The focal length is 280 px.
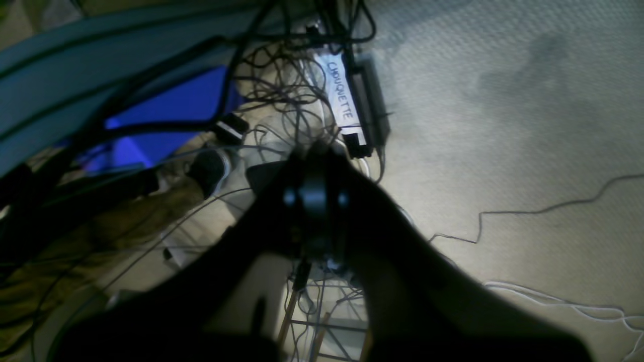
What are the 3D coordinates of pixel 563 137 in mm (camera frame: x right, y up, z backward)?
(522, 96, -591)

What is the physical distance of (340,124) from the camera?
684 millimetres

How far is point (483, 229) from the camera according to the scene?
0.80 m

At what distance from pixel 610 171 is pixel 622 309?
1.614 feet

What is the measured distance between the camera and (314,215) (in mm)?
91

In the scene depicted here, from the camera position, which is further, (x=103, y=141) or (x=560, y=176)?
(x=560, y=176)

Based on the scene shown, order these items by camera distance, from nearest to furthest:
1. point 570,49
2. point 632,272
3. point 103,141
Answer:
point 103,141, point 570,49, point 632,272

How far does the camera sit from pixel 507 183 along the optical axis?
2.276ft

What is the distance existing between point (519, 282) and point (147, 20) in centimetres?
108.3

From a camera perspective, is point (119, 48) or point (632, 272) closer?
point (119, 48)

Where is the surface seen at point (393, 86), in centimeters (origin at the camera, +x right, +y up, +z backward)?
(16.8, 22.4, -64.8)

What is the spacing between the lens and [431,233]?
0.87 meters

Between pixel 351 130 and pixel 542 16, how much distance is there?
41.3 cm

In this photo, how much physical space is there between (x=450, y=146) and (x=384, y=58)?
27.0 cm

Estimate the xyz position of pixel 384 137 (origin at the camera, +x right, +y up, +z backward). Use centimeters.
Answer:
(15.9, 11.4, -70.4)

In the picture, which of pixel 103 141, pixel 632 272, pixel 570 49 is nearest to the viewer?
pixel 103 141

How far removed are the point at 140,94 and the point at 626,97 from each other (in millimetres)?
787

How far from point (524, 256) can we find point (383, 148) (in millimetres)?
526

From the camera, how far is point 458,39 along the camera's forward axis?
555mm

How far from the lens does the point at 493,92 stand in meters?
0.59

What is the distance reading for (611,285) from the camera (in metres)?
0.75

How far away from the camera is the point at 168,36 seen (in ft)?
0.73

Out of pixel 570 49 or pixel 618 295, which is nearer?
pixel 570 49
